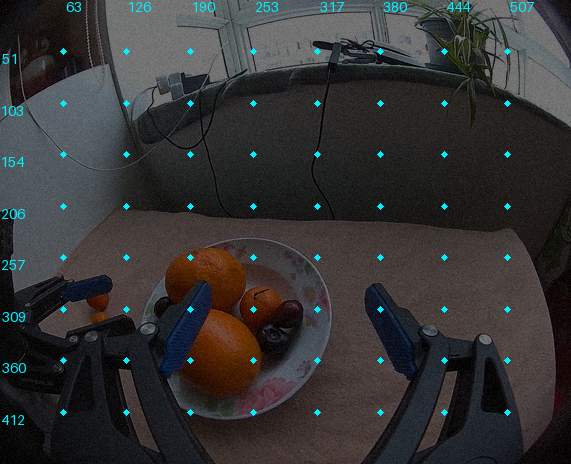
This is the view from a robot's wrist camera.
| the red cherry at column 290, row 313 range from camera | 15.4cm |
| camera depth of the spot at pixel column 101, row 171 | 39.0cm |
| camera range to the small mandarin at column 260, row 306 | 16.5cm |
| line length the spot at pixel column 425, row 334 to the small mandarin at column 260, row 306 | 12.8cm |
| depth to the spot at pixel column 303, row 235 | 26.8cm |
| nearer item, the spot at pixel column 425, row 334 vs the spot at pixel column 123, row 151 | The spot at pixel column 425, row 334 |
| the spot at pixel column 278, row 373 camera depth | 13.3cm |
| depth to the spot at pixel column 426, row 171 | 32.1cm |
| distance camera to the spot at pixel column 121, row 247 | 31.6cm |
